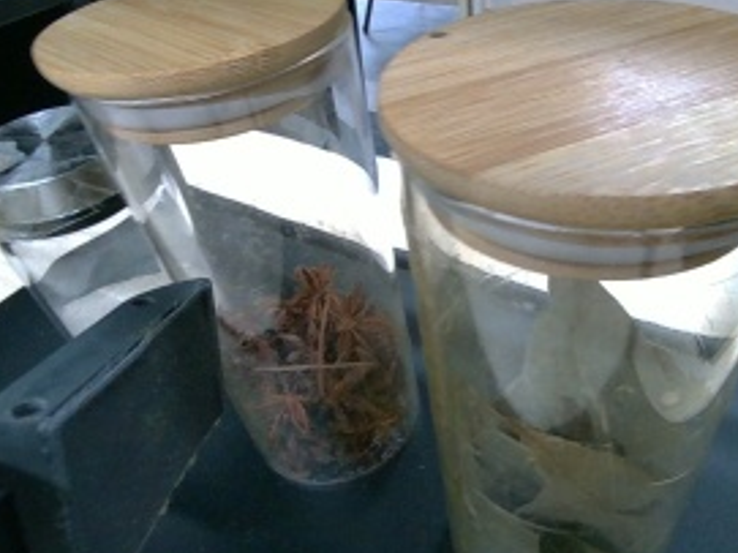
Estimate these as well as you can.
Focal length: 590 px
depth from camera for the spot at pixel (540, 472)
11.4 cm.
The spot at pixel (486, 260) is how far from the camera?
8.3 cm.
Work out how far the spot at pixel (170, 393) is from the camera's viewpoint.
7.9 cm.
